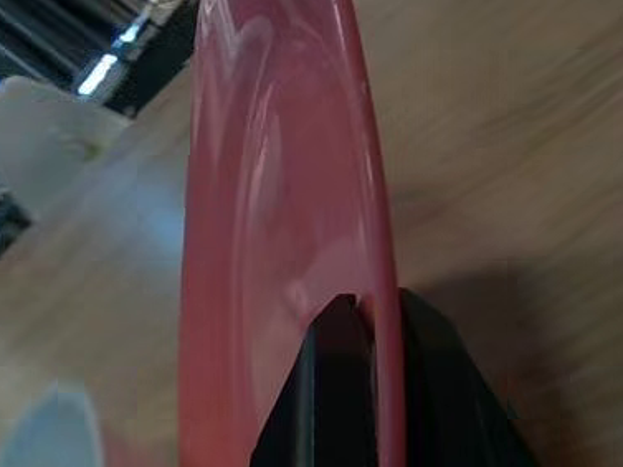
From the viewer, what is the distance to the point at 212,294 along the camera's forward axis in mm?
202

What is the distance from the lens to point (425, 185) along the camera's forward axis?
24.2 cm

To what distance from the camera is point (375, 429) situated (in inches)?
2.83

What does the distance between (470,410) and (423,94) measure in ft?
0.735

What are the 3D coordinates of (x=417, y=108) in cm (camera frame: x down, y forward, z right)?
(-5.3, 27.9, 4.4)

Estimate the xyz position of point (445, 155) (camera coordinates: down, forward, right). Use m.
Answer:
(-0.029, 0.244, 0.049)

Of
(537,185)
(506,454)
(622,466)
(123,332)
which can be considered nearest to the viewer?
(506,454)

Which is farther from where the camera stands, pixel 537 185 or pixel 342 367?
pixel 537 185

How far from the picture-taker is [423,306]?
0.300 feet

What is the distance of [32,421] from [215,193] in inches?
4.64

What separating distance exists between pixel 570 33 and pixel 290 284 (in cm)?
14.7

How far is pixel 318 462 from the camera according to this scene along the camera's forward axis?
68 millimetres

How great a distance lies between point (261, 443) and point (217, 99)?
0.136m

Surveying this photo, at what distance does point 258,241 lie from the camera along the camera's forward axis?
0.178 m

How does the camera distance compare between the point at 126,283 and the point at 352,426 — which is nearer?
the point at 352,426

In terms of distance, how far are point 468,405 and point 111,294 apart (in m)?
0.392

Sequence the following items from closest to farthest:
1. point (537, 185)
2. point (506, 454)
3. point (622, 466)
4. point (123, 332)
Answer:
point (506, 454)
point (622, 466)
point (537, 185)
point (123, 332)

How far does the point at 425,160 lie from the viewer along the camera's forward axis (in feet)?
0.823

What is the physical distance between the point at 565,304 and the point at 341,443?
12.1 centimetres

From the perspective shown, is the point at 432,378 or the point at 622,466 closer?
the point at 432,378

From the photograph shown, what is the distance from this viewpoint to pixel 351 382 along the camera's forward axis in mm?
78

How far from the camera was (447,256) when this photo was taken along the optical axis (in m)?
0.214

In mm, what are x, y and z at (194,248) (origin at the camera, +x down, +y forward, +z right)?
(4, 212, -37)
